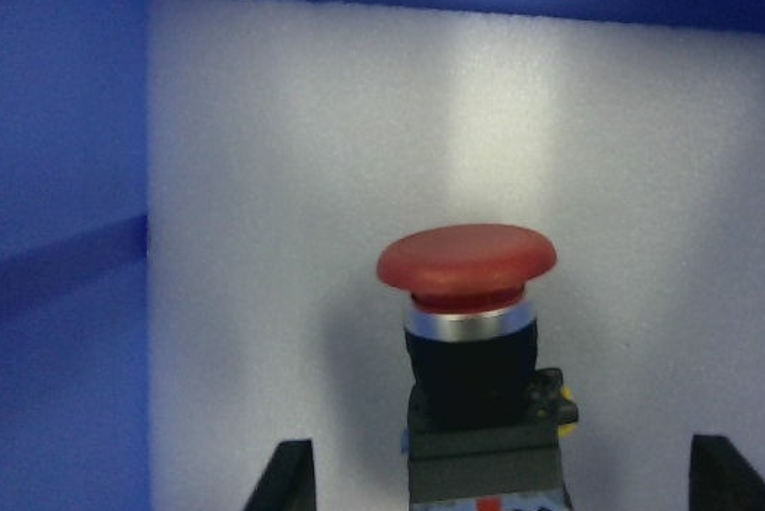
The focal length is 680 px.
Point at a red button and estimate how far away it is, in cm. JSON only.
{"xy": [457, 267], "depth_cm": 14.1}
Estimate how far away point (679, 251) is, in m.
0.172
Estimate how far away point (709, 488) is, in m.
0.135
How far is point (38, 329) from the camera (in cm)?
12.9
